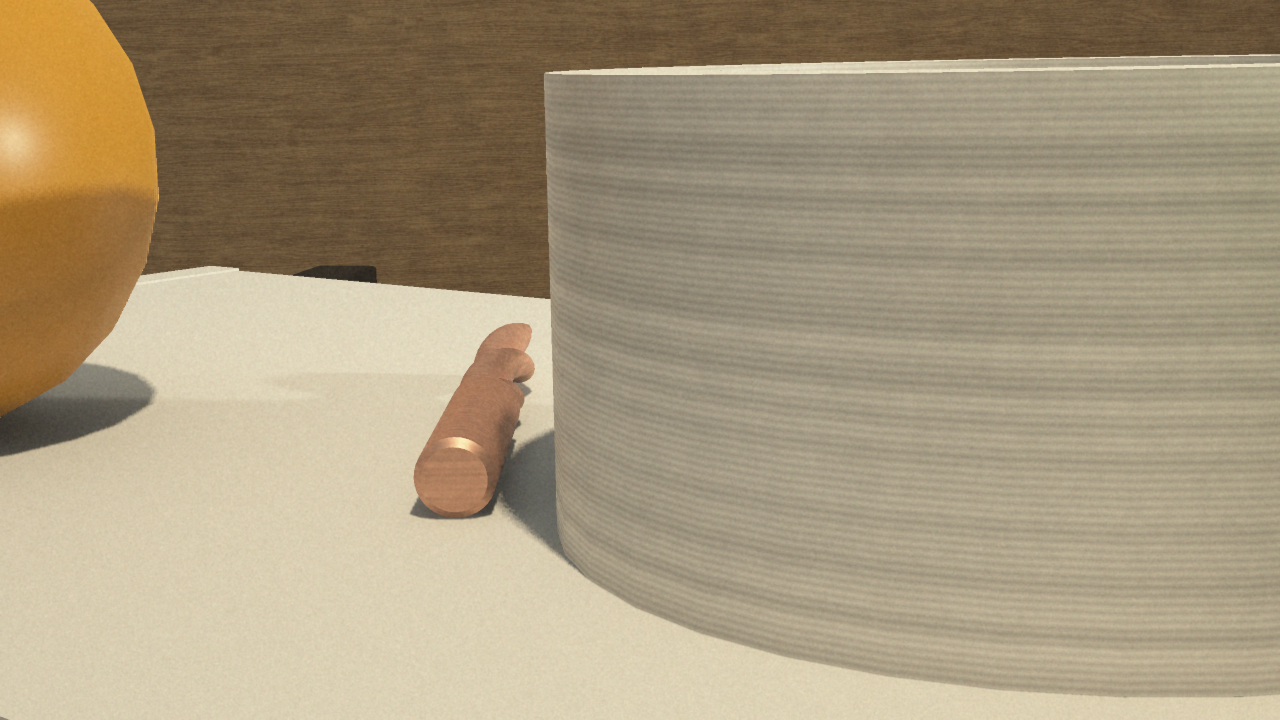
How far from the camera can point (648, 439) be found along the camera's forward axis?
0.498 ft

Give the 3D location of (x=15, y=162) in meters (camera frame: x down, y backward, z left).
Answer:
(-0.024, -0.205, 0.075)

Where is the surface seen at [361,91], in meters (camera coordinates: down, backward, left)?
(-0.571, -3.647, 0.593)

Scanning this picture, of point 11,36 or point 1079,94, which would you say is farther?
point 11,36

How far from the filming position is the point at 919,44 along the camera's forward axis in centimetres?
376.2

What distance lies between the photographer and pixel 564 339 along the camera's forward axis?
0.549 ft

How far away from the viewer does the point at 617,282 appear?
153 mm

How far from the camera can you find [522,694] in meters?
0.14

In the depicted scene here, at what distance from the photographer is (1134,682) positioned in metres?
0.13

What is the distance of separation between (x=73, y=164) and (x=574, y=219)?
0.272 feet

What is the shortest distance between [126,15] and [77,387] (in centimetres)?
351.6

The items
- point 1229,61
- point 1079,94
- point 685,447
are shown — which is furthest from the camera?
point 1229,61

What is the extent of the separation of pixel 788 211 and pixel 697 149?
0.034ft

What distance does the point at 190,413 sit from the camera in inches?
9.71

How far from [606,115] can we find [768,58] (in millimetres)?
3646

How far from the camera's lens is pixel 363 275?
2.79 m

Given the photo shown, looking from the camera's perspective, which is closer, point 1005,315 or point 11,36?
point 1005,315

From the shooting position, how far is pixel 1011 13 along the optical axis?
148.54 inches

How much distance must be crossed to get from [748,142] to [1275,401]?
0.04 metres

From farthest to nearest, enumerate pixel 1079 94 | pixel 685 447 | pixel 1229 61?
1. pixel 1229 61
2. pixel 685 447
3. pixel 1079 94

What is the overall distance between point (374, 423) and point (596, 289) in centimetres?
8.8

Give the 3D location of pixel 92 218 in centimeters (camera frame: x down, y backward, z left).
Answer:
(-1.8, -21.6, 6.9)
